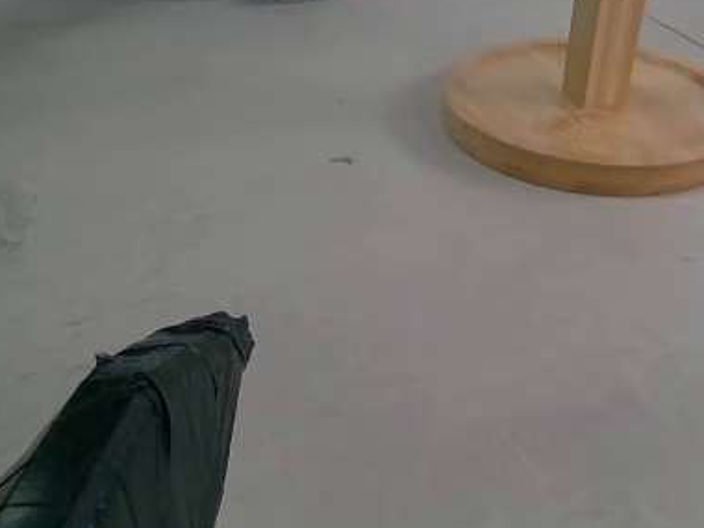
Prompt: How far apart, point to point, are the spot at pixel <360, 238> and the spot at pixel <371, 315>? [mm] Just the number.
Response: 39

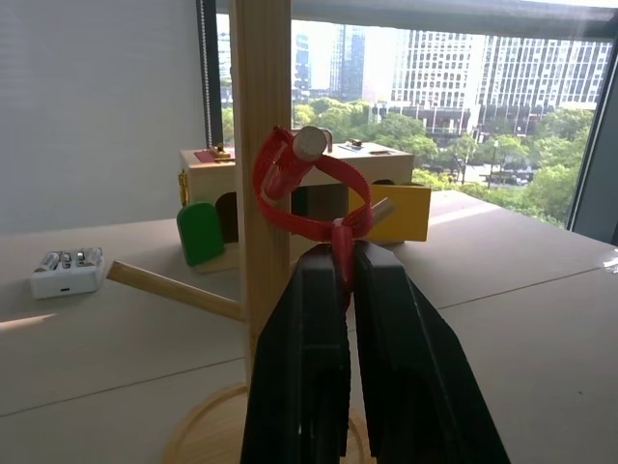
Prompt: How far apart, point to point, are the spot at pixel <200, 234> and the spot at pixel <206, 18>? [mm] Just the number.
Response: 570

